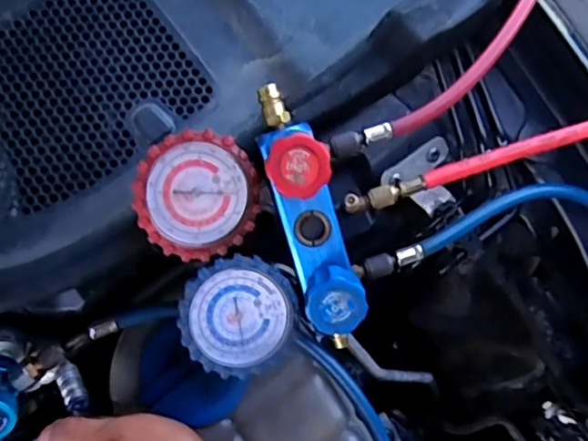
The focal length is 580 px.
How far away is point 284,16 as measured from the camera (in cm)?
42.5

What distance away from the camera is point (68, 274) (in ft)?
1.241

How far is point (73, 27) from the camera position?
16.70 inches

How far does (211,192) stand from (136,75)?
122mm

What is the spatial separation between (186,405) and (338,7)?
0.307 meters

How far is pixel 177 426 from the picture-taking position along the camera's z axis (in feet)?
1.222

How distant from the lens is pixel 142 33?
1.405 ft

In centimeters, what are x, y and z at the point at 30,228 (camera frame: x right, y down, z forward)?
(-18.5, 0.5, 40.8)

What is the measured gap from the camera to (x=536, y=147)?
396 millimetres

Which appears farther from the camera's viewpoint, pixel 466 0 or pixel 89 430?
pixel 466 0

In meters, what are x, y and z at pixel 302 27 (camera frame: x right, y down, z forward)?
(0.006, -0.142, 0.427)

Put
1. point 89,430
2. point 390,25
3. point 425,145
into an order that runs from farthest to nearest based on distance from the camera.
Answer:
point 425,145 → point 390,25 → point 89,430

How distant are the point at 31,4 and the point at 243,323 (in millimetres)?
279

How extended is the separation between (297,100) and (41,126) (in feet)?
0.600

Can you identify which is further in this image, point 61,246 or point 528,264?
point 528,264

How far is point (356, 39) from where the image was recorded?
1.410ft

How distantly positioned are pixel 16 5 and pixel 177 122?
145 mm

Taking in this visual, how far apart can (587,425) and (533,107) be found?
0.878 ft

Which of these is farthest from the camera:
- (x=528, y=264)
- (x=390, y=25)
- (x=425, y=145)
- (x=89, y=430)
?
(x=528, y=264)

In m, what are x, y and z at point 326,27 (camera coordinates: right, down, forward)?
(0.024, -0.142, 0.428)

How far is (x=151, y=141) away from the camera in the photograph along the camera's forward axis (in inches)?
16.49

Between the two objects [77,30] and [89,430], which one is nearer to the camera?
[89,430]

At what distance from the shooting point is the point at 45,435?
37.1cm
